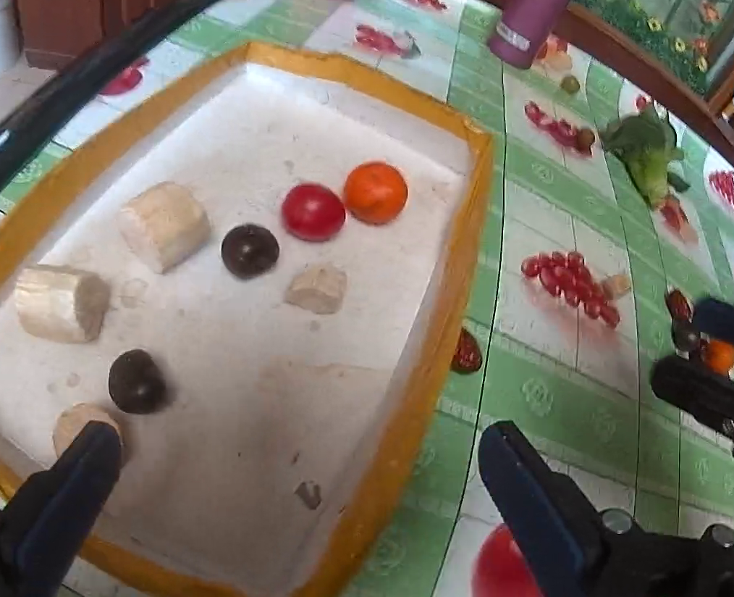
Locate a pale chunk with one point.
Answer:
(75, 423)

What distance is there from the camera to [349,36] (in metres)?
0.372

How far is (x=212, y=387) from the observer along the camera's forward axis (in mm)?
179

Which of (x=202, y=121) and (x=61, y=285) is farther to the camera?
(x=202, y=121)

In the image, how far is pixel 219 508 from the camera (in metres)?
0.154

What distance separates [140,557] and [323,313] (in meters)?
0.137

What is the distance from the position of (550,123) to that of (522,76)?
0.299 feet

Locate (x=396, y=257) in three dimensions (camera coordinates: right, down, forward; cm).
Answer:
(1.7, -2.3, 24.7)

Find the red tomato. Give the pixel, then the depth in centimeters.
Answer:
(313, 212), 21.7 centimeters

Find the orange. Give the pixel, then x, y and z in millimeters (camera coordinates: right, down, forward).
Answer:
[376, 192], at (6, -56, 232)

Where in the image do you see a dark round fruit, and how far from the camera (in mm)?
[137, 382], 153 mm

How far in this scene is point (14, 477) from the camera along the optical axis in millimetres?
110

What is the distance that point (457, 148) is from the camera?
286 millimetres

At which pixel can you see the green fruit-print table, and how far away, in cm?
[537, 379], 24.2 cm

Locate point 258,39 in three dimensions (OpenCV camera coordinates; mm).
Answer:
(-86, -224, 328)

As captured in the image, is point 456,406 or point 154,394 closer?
point 154,394

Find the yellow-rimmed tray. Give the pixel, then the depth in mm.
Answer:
[479, 205], 232 mm

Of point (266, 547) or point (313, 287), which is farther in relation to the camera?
point (313, 287)

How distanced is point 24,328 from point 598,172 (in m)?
0.476

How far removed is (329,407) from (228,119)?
0.632ft

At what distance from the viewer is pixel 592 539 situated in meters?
0.066

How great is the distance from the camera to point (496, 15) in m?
0.502

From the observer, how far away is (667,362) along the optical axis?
5.37 inches
